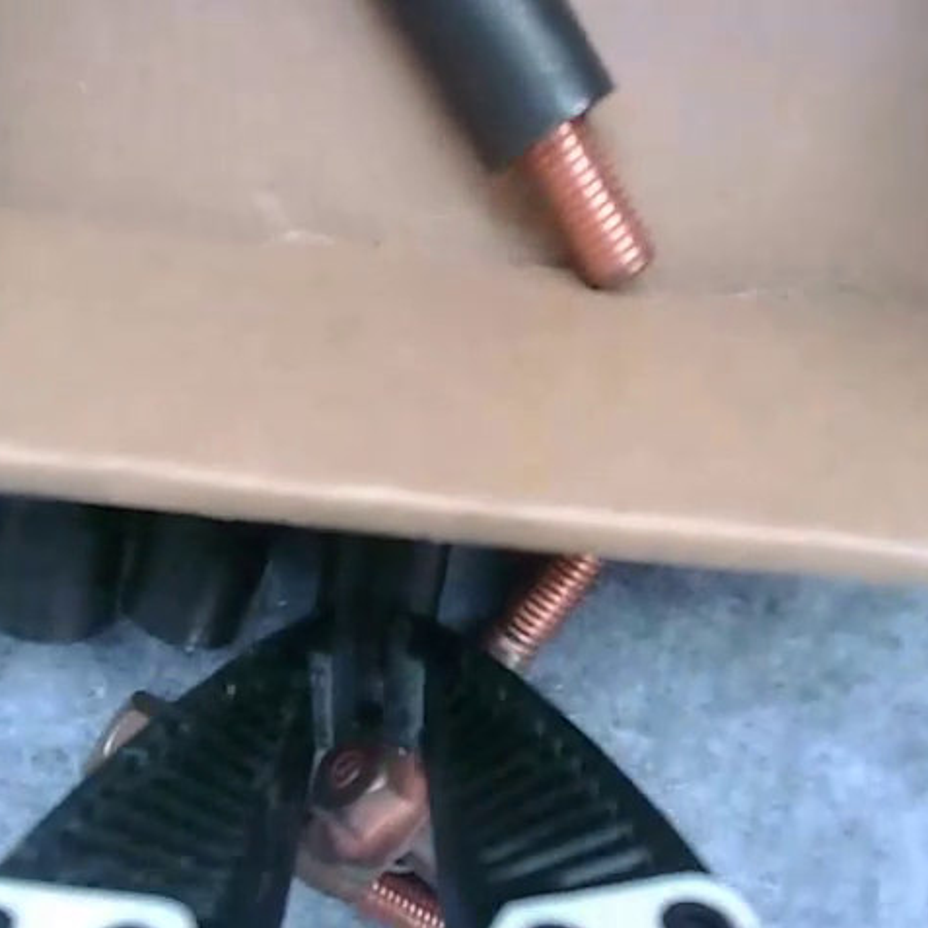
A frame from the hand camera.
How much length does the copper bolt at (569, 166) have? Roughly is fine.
0.02 metres
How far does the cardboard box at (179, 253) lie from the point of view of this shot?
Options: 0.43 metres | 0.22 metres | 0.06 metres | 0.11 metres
0.11 metres
